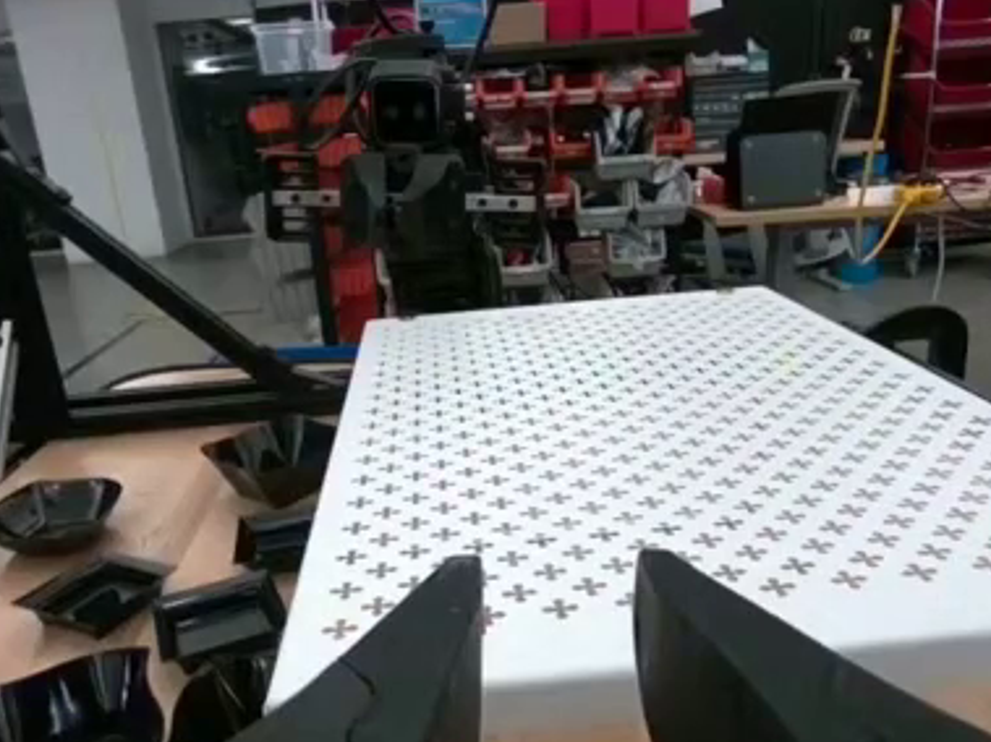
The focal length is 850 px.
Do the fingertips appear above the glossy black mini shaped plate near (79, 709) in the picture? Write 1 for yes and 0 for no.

1

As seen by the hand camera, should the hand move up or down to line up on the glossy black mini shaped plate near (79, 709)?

Down

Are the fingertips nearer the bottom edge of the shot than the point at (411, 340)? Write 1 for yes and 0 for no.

1

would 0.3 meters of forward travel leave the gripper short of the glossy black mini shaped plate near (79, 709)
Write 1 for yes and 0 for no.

0

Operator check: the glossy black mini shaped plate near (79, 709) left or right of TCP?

Left

